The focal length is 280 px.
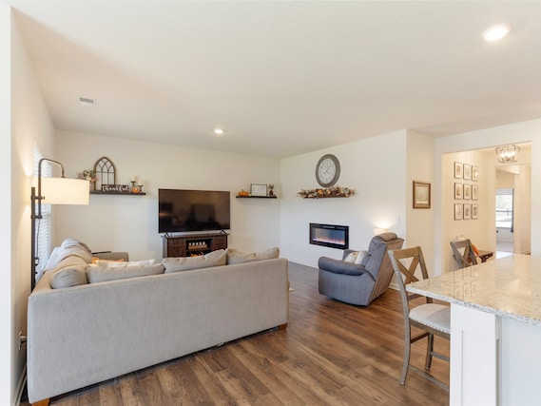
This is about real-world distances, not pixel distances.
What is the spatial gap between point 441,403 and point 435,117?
3.38 m

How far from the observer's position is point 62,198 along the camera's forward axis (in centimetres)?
255

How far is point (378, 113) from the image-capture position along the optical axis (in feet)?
12.2

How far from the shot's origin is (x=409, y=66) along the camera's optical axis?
2.44m

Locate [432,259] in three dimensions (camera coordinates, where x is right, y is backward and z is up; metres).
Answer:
(2.92, -5.03, -1.01)

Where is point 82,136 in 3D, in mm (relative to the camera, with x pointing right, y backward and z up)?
(-3271, -5099, 1162)

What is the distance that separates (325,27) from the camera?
1.95m

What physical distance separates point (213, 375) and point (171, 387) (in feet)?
1.05

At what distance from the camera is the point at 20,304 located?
2217 millimetres

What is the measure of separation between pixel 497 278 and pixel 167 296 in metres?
2.45

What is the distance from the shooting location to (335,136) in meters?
5.02

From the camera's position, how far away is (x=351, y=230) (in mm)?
5477

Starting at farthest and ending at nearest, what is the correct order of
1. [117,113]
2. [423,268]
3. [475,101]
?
[117,113]
[475,101]
[423,268]

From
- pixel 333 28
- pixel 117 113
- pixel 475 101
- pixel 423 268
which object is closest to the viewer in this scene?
pixel 333 28

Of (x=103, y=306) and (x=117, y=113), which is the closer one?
(x=103, y=306)

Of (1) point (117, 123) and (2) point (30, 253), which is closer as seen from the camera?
(2) point (30, 253)

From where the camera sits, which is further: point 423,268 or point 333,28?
point 423,268

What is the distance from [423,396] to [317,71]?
9.01ft

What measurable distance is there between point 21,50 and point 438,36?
120 inches

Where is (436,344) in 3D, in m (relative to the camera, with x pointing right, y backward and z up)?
(1.64, -2.74, -1.39)

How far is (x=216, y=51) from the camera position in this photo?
2.30 metres

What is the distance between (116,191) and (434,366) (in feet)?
17.3

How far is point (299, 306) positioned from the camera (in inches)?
151
